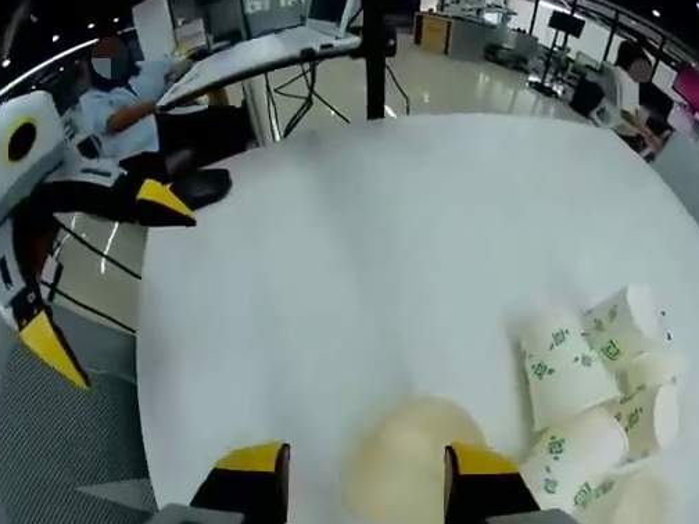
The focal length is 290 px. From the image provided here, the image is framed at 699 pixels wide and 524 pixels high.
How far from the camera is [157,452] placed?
0.167 metres

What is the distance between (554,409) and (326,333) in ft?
0.598

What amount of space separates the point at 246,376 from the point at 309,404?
0.058m

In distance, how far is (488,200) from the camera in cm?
32.1

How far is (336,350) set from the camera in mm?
220

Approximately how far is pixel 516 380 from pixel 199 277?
0.312 meters

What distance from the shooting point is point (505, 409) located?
0.592 ft

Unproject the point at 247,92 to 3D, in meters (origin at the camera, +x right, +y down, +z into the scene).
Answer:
(-0.582, -0.992, 1.391)

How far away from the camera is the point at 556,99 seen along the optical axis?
2686mm

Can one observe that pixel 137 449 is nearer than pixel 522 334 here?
No

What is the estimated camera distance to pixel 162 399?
0.644 ft

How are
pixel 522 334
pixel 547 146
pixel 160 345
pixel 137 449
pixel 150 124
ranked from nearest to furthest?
pixel 522 334 < pixel 160 345 < pixel 137 449 < pixel 547 146 < pixel 150 124

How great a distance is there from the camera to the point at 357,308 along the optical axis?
0.241 metres

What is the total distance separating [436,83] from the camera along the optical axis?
2.463m

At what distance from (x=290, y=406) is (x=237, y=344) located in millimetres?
71

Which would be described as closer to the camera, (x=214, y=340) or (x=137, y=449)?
(x=214, y=340)

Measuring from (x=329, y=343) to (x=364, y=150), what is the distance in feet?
0.916

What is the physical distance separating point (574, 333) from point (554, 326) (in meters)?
0.017

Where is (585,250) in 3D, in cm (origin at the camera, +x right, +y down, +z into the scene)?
(29.1, -2.8, 27.4)

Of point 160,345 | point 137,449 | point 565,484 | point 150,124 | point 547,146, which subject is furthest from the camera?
point 150,124

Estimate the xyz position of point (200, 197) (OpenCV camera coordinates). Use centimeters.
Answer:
(-19.0, -8.8, 33.2)

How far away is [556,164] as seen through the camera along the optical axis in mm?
389

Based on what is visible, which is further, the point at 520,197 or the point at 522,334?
the point at 520,197
